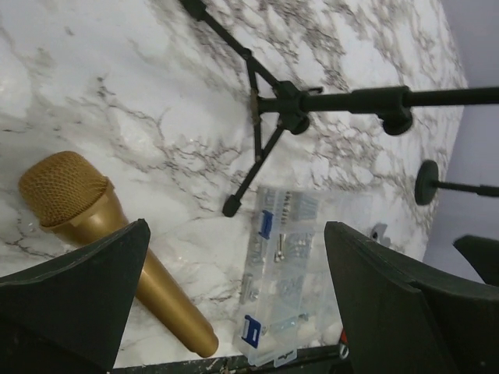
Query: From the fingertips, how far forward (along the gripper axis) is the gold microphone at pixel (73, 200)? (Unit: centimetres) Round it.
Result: 3 centimetres.
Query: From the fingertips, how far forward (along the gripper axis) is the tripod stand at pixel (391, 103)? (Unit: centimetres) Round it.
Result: 9 centimetres.
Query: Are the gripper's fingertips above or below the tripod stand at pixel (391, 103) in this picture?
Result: Below.
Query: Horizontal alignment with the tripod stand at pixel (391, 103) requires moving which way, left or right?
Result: Right.
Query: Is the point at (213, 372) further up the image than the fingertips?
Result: No.
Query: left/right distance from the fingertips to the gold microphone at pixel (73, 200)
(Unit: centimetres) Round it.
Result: 10 centimetres to the left.
